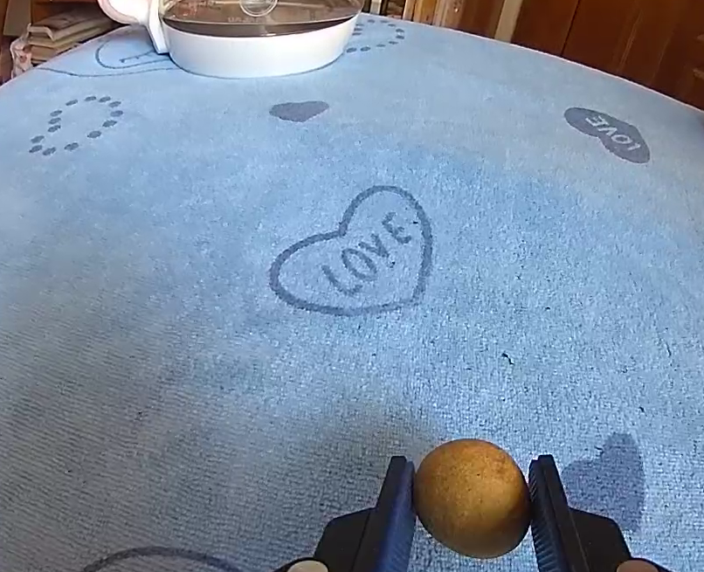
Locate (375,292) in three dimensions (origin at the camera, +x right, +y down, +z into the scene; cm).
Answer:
(0.8, 0.3, 19.8)

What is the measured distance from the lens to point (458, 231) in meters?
0.228

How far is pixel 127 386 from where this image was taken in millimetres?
158

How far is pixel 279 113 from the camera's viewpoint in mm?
291

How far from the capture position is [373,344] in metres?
0.180

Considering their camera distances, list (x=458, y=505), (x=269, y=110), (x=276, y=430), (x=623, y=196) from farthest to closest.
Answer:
1. (x=269, y=110)
2. (x=623, y=196)
3. (x=276, y=430)
4. (x=458, y=505)

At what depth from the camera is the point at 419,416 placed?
16.0cm

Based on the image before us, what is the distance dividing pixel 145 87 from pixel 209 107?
56 mm

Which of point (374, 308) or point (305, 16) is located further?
point (305, 16)

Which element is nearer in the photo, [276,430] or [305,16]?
[276,430]

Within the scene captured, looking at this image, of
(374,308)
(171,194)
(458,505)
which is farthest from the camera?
(171,194)

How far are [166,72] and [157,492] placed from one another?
284mm

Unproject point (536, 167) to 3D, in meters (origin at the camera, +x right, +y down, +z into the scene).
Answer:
(0.099, -0.067, 0.278)

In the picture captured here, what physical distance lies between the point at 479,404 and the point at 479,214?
0.104 m

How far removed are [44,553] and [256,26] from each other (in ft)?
0.998

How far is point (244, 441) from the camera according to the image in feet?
0.489

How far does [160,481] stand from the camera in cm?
13.7

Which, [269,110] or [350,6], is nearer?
[269,110]

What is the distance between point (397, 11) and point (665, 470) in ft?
3.865

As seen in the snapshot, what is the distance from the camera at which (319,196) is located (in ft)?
0.776

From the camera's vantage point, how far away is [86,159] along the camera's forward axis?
242 mm

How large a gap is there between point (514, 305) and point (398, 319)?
0.155 ft

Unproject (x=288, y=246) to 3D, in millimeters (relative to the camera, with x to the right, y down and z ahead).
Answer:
(-25, -16, 212)
